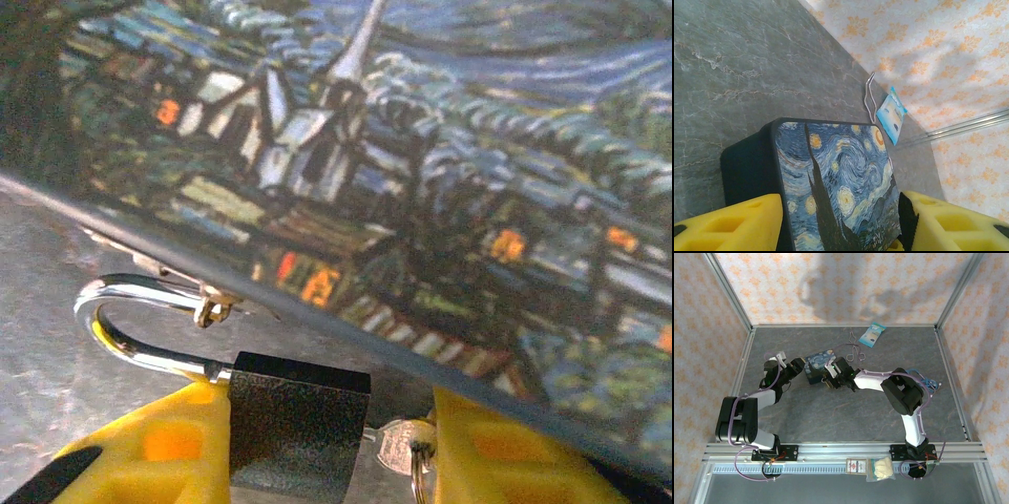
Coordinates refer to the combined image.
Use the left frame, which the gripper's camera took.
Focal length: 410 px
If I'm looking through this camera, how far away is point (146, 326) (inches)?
From the viewpoint of this photo, point (146, 326) is 4.4 in away.
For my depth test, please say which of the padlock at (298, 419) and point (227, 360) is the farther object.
As for the padlock at (298, 419) and point (227, 360), the farther away is point (227, 360).
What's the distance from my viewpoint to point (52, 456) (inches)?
The picture puts point (52, 456) at a depth of 4.2 in.
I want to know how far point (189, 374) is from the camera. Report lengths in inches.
Along the camera's viewing axis, point (189, 374) is 3.4 in out.
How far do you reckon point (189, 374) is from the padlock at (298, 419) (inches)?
The distance separating point (189, 374) and the padlock at (298, 419) is roughly 1.0 in.
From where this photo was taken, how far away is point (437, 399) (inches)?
Seen from the camera, point (437, 399) lies at a depth of 3.2 in.
